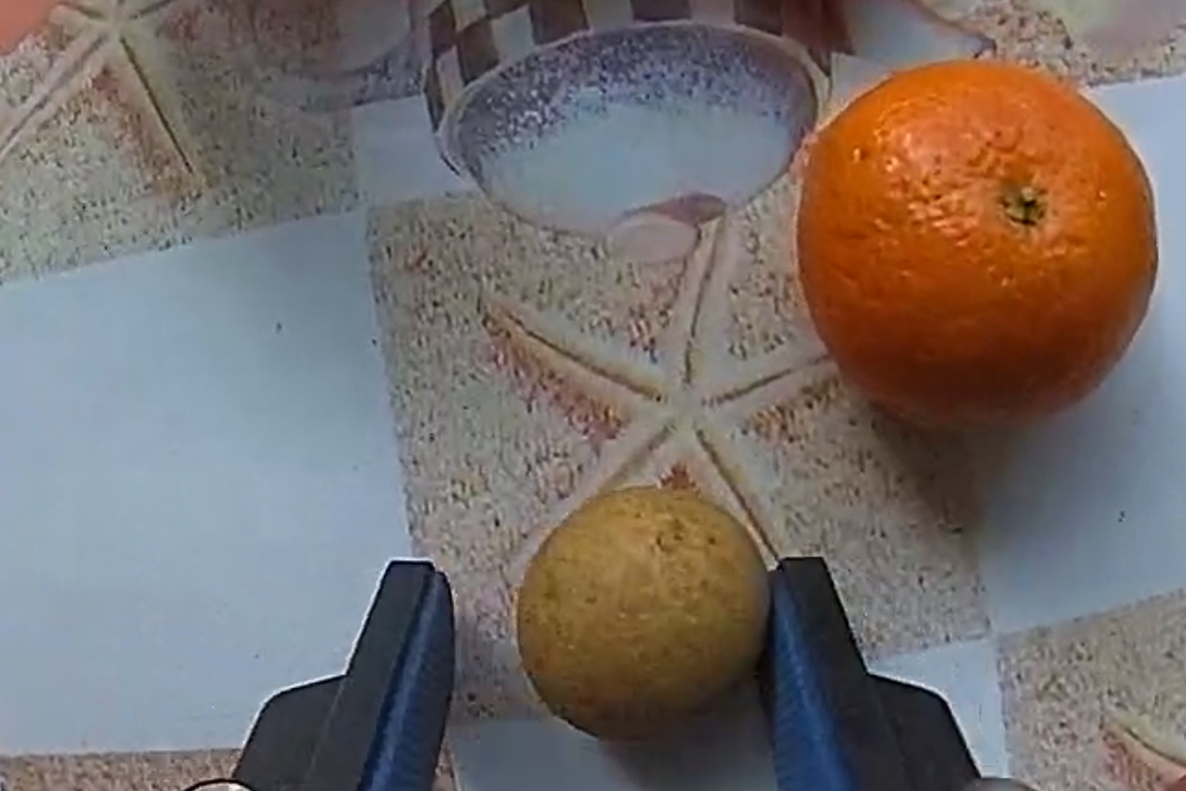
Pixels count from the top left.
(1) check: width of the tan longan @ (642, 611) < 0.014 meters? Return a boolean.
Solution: False
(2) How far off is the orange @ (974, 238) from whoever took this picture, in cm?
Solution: 9.9 centimeters
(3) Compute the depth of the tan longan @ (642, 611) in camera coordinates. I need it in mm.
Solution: 109 millimeters
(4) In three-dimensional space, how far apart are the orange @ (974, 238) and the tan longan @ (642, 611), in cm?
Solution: 4.8 centimeters
